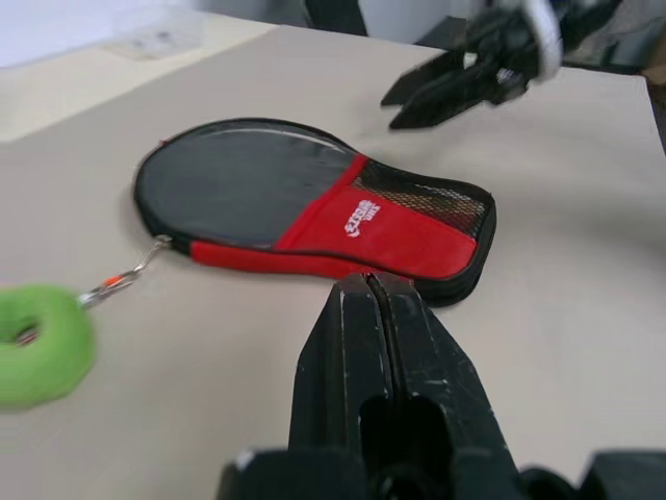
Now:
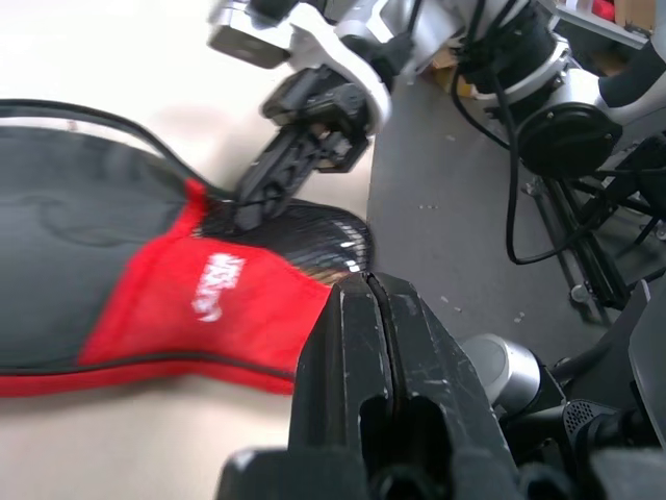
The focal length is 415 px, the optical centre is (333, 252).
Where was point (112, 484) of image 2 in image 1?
out of view
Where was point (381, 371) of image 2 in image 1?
on the gripper
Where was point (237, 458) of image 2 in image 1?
on the gripper
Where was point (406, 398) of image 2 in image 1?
on the gripper
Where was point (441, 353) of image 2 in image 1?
on the gripper
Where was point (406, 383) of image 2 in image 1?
on the gripper
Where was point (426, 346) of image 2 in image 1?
on the gripper
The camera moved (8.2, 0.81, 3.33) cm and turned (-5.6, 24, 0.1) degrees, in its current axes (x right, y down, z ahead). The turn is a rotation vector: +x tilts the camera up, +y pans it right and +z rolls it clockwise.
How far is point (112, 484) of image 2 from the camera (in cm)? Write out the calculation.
Match in image 1: out of view, so can't triangulate
Depth ≈ 15.3 cm
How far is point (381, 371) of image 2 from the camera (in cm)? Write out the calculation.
Match in image 1: it moves with the camera, so can't triangulate
Depth ≈ 6.2 cm
